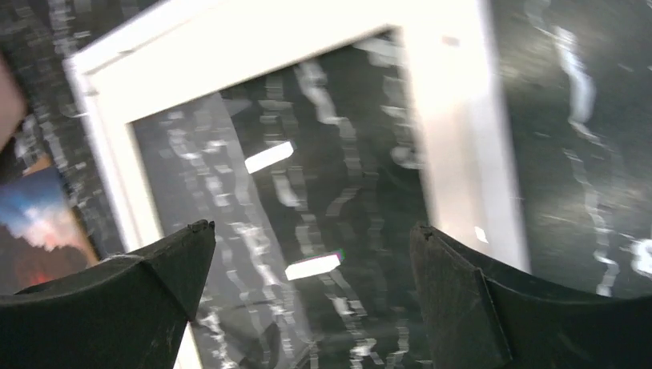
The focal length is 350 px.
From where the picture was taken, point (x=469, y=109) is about 207 mm away.
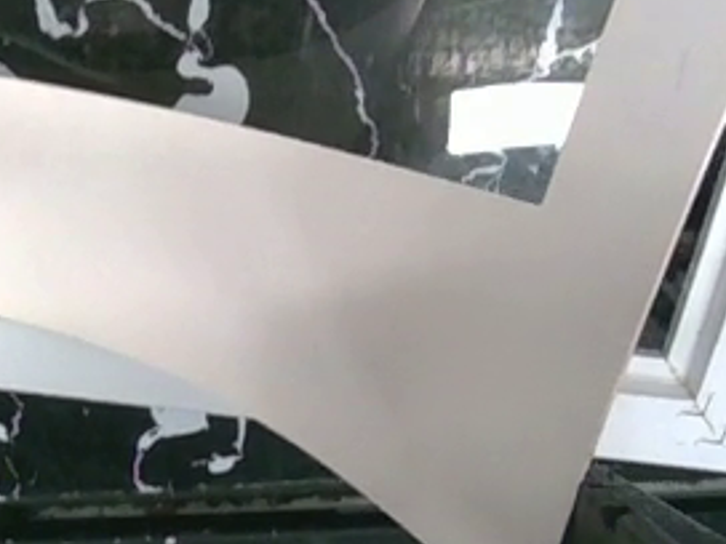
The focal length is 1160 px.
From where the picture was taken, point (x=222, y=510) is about 300 mm away.
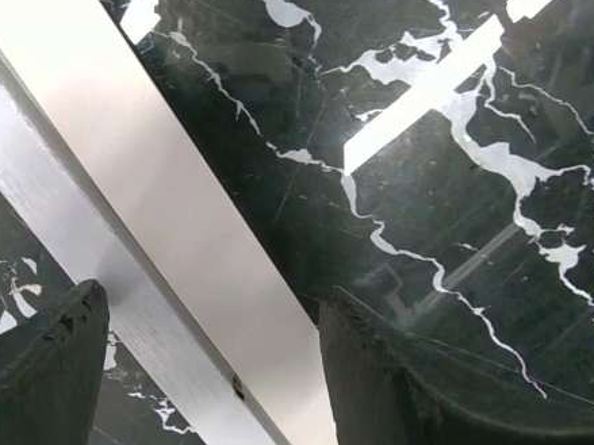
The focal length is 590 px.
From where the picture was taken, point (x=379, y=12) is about 151 mm away.
